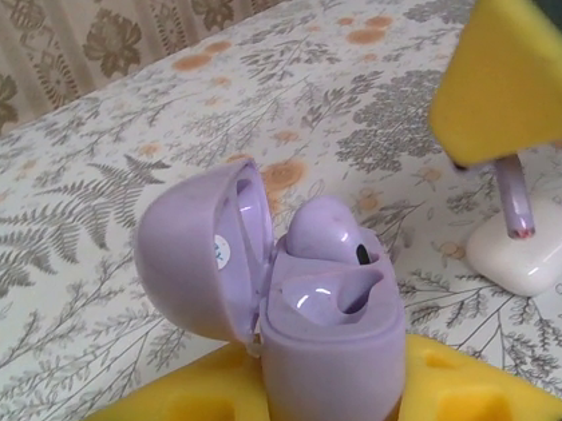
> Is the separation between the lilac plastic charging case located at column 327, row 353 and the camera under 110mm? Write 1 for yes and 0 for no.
1
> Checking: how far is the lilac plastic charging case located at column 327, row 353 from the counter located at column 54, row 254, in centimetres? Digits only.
30.2
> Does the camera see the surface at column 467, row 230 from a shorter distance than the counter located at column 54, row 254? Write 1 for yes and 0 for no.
1
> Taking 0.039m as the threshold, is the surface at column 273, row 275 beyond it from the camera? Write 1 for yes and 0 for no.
1
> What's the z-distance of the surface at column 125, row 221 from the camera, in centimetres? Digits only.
34.5
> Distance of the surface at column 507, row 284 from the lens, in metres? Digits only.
0.239
